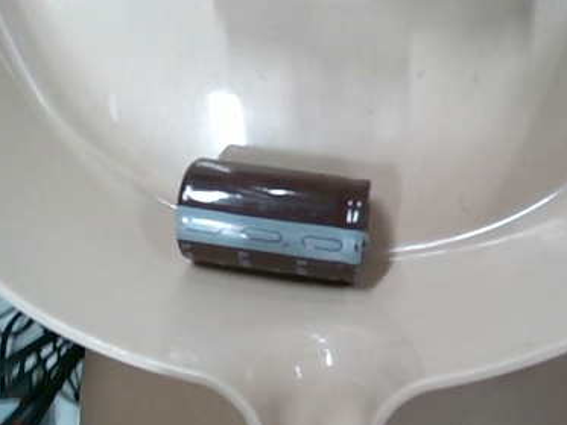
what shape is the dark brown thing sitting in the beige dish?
it's a short, stubby cylinder lying on its side.

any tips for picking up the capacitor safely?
hold the body, avoid the terminals

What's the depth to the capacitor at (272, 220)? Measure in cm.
It's roughly 15.8 cm from the lens.

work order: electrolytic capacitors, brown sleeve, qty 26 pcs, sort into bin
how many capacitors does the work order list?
26 pcs

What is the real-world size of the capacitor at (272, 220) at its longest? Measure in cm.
It's 5.1 cm long.

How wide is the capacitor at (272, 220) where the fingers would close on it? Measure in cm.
Close to 2.8 cm.

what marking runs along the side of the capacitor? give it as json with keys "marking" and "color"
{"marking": "stripe with elongated oval outlines", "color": "light blue-grey"}

